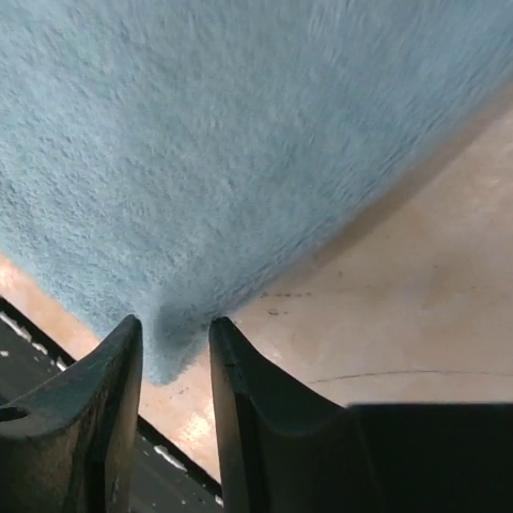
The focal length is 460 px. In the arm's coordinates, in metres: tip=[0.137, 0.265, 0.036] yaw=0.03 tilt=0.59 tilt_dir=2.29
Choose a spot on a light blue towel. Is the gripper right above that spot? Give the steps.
Light blue towel: at (157, 139)
Going straight down, the gripper lands at: (199, 297)
Offset right in the image: about -0.015 m
Offset up in the image: about 0.053 m
Image right, in the arm's axes = (cos(yaw), sin(yaw)) = (cos(0.03), sin(0.03)) = (1.000, 0.030)
Image up, in the arm's axes = (-sin(yaw), cos(yaw)) = (-0.030, 1.000)
Move = offset right * image right + offset up * image up = -0.015 * (1.000, 0.030) + 0.053 * (-0.030, 1.000) = (-0.017, 0.053) m
Target = tip + move = (0.137, 0.265) + (-0.017, 0.053) = (0.120, 0.318) m
Distance to move = sqrt((-0.017)^2 + 0.053^2) = 0.056 m
Lined up (within 0.02 m)? 0.056 >= 0.02, so no
